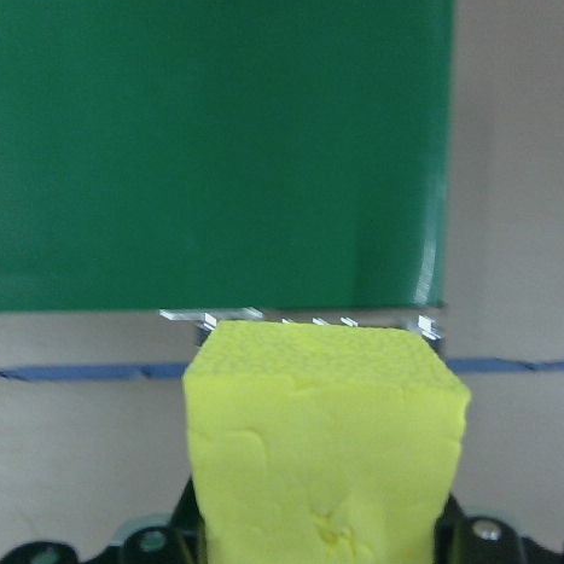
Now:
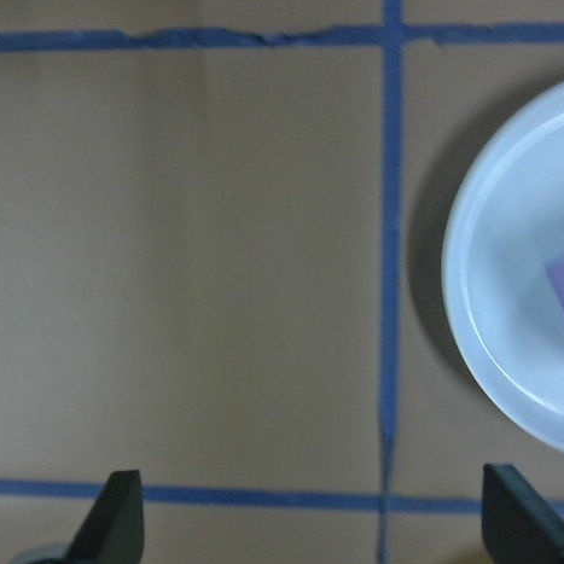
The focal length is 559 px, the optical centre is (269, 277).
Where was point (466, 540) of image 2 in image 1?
out of view
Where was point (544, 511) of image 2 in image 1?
on the gripper
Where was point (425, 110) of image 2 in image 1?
out of view
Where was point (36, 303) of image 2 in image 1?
out of view
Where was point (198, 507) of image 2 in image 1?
out of view
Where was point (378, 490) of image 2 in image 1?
out of view
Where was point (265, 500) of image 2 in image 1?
out of view
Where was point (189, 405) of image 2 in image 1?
out of view
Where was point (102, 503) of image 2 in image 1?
on the gripper
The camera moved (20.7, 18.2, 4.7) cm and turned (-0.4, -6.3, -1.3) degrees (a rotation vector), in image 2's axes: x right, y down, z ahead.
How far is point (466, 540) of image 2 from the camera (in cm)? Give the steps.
Match in image 1: out of view, so can't triangulate
Estimated depth ≈ 31.1 cm
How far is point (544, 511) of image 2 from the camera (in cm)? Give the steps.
Match in image 1: it moves with the camera, so can't triangulate
Estimated depth ≈ 12.0 cm
